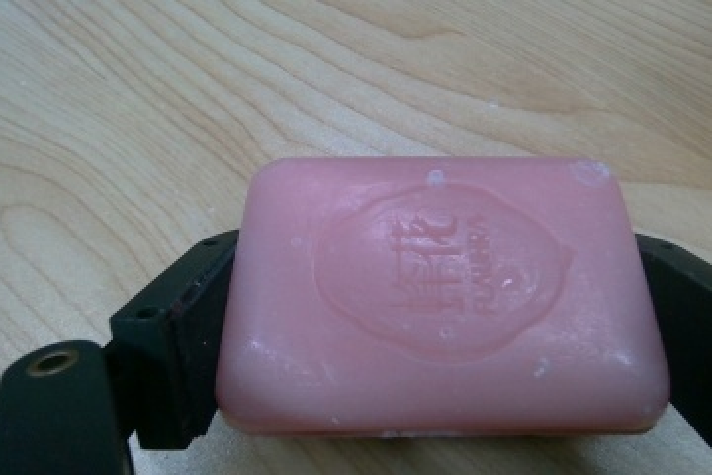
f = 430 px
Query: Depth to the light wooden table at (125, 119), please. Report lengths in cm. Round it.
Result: 13 centimeters
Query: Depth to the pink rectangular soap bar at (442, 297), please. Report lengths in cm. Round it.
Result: 7 centimeters
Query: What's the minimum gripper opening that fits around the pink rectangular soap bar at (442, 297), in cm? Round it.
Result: 5 centimeters
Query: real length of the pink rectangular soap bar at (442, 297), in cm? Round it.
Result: 7 centimeters
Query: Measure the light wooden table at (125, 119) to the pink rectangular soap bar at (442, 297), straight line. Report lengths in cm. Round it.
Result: 11 centimeters
